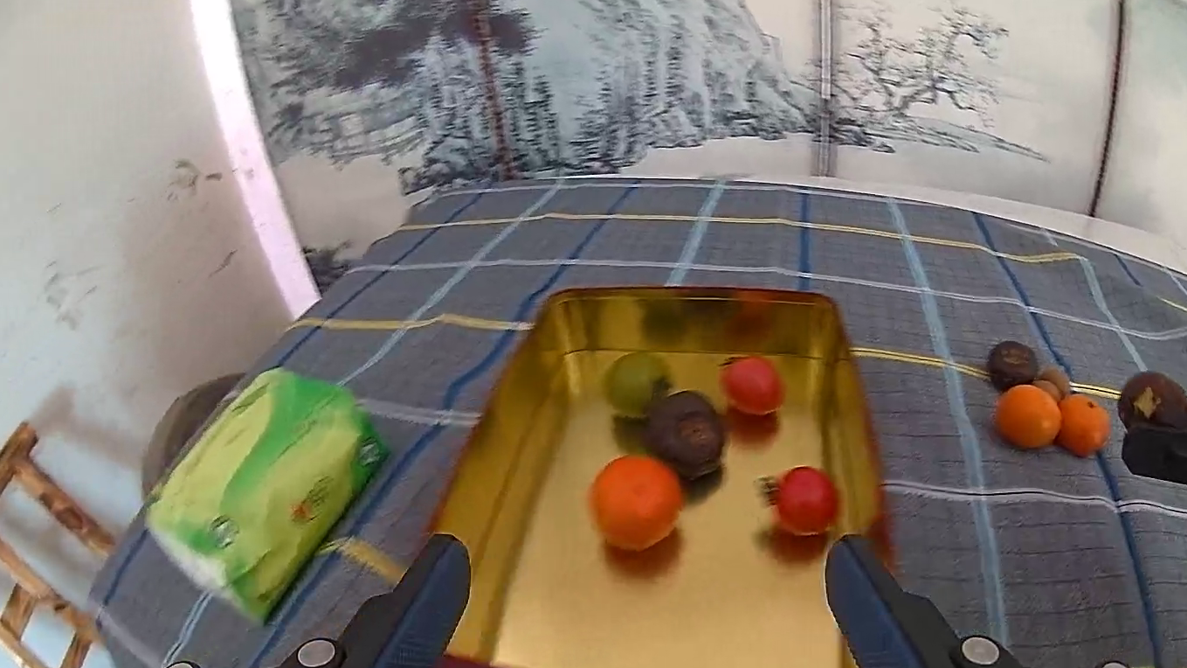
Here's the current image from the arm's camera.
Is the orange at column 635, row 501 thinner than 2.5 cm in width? No.
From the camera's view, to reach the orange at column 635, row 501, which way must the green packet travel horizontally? Right.
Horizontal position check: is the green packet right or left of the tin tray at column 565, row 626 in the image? Left.
